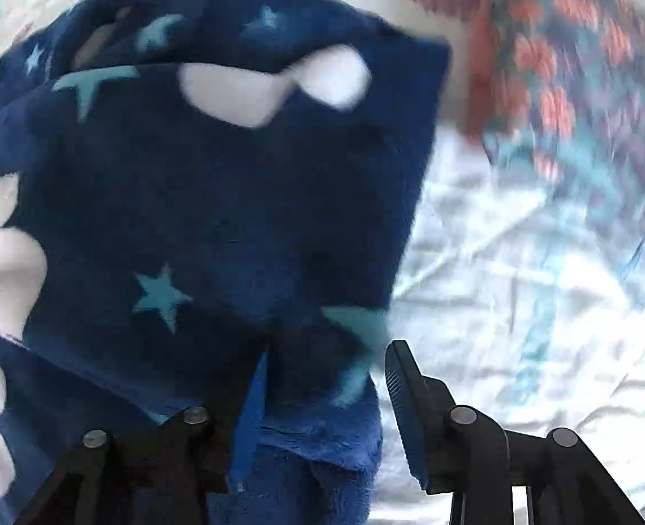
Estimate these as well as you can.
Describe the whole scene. A folded, plush navy fabric with teal stars and white rounded shapes lies on a wrinkled, mostly white cloth. Two black gripper fingers reach in from the bottom, close to the fabric's edge. At the top right there is another fabric item with a coral floral pattern on a bluish background.
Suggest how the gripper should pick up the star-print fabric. Pinch a folded edge gently and lift slowly.
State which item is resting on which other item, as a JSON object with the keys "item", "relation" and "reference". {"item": "folded navy star-print fabric", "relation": "on", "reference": "wrinkled white cloth"}
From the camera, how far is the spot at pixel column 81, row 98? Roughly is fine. 119 millimeters
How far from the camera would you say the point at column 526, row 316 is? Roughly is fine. 143 millimeters
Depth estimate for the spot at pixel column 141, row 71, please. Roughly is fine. 124 millimeters
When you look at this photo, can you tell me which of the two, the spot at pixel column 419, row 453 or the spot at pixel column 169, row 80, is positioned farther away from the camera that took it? the spot at pixel column 169, row 80
